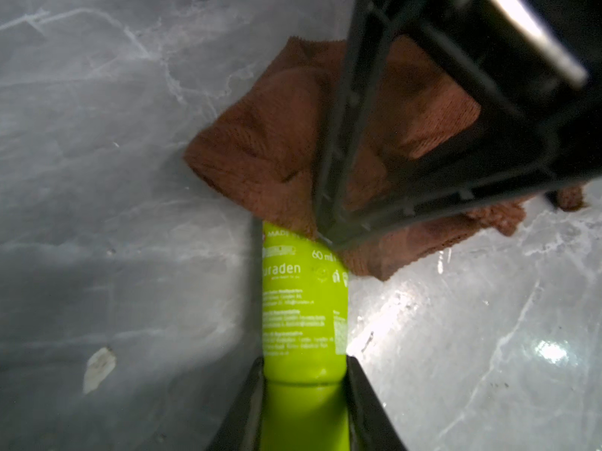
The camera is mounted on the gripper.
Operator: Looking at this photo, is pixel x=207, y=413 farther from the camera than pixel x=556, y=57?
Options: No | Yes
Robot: Yes
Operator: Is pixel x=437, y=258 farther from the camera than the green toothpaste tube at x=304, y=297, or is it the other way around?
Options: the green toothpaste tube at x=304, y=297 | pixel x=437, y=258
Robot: pixel x=437, y=258
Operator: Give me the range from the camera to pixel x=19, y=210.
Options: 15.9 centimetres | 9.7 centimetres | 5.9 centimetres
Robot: 9.7 centimetres
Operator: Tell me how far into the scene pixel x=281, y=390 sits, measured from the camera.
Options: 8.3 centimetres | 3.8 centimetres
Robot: 8.3 centimetres
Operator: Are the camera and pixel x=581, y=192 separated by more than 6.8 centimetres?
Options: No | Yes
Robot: Yes
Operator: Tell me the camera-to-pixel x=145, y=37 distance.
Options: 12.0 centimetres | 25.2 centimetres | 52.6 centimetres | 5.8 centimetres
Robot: 12.0 centimetres
